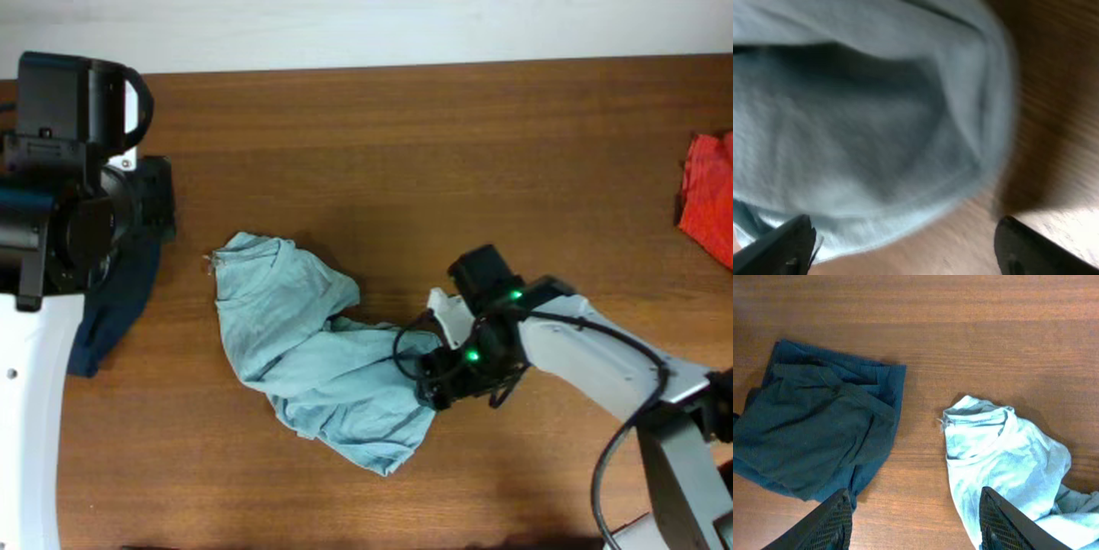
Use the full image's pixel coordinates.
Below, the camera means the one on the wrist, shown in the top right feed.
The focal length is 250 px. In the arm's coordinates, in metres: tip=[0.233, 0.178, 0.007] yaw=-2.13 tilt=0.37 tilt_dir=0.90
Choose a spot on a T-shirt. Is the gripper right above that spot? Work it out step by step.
T-shirt: at (837, 121)
Where the gripper would land: (912, 212)
Offset right in the image ≈ -0.030 m
Offset up in the image ≈ 0.038 m
Image right, in the arm's axes = (cos(yaw), sin(yaw)) = (cos(-2.13), sin(-2.13)) = (-0.531, -0.848)
Image up, in the arm's axes = (-sin(yaw), cos(yaw)) = (0.848, -0.531)
Move = offset right × image right + offset up × image up = -0.030 × (-0.531, -0.848) + 0.038 × (0.848, -0.531) = (0.048, 0.005) m
New position = tip + move = (0.233, 0.178) + (0.048, 0.005) = (0.281, 0.183) m
Length of the move = √(0.048² + 0.005²) = 0.048 m
Lined up (within 0.02 m)? 0.048 ≥ 0.02, so no
